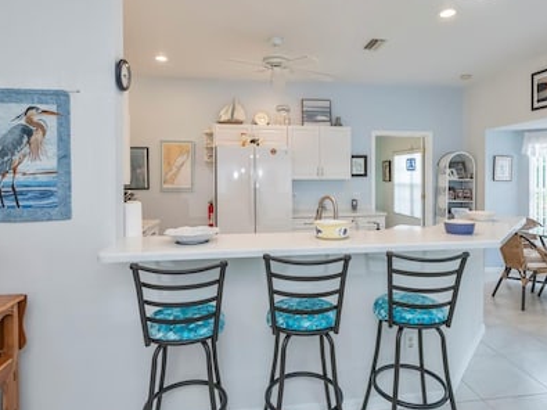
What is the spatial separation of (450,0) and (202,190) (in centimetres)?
353

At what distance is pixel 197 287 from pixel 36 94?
131 centimetres

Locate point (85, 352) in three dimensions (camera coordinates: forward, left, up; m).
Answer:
(2.16, 0.99, -0.78)

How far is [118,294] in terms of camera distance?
2.15 meters

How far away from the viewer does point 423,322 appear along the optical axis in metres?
1.94

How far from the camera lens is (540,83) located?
398 cm

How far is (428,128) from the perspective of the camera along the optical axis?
18.0ft

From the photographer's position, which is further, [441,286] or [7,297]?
[441,286]

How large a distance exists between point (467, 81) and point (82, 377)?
531 cm

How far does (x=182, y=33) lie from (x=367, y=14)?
1.65 metres

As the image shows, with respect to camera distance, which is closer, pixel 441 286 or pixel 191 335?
pixel 191 335

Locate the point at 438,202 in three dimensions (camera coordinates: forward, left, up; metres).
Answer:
(5.49, -2.39, 0.04)

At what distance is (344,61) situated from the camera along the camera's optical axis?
4.26 m

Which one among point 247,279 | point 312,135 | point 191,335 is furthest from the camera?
point 312,135

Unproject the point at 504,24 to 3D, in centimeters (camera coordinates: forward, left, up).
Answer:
(316, -199, 155)

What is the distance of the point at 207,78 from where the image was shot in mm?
4959

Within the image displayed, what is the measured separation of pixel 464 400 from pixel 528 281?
2.79 m

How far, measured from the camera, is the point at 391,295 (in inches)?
76.2

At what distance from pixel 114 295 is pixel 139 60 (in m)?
3.04

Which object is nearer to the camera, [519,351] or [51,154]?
[51,154]

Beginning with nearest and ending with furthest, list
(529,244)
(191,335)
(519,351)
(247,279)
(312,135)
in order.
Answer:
(191,335)
(247,279)
(519,351)
(529,244)
(312,135)

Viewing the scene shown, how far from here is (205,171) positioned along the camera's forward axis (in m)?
5.14

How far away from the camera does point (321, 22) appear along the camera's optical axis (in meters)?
3.23
